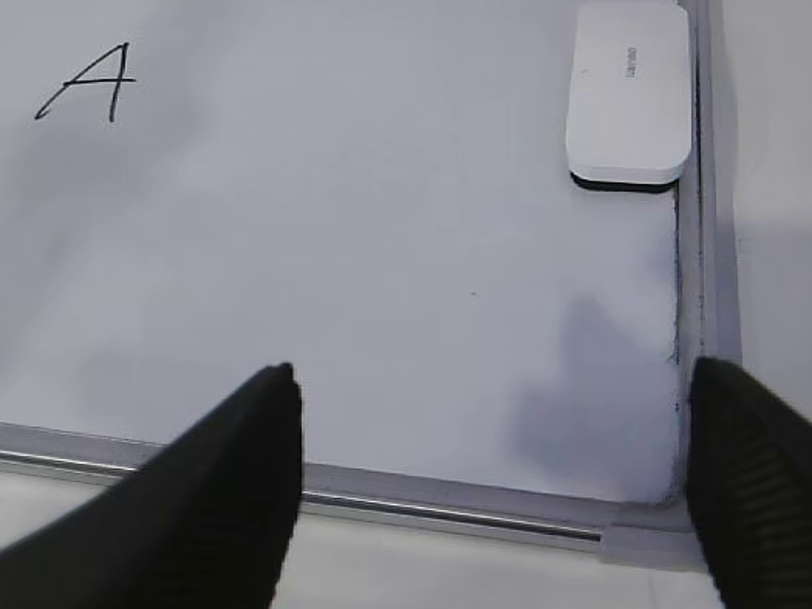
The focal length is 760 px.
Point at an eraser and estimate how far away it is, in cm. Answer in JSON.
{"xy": [630, 91], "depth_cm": 40.2}
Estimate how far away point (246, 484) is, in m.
0.096
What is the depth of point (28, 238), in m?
0.397
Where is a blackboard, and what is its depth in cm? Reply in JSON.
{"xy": [692, 138], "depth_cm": 41.2}
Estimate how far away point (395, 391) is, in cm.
33.2
